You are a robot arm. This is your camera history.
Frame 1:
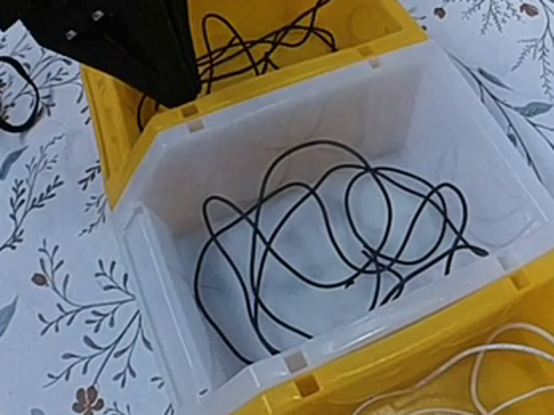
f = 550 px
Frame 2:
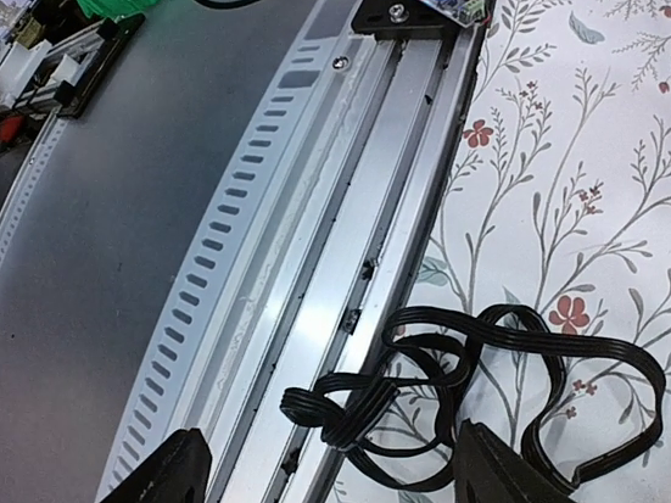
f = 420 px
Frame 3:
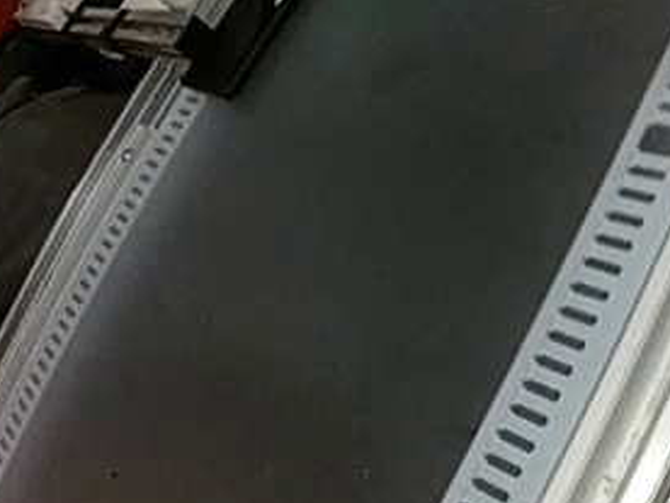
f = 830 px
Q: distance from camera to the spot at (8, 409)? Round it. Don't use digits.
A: twenty-three inches
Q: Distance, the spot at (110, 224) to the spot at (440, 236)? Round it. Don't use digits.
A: twelve inches
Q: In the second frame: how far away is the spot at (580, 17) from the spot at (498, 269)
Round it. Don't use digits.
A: six inches
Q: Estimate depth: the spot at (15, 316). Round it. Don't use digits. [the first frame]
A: eleven inches
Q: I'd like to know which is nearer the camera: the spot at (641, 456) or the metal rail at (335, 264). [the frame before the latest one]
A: the spot at (641, 456)
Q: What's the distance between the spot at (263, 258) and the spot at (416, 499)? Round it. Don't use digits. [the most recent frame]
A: seven inches
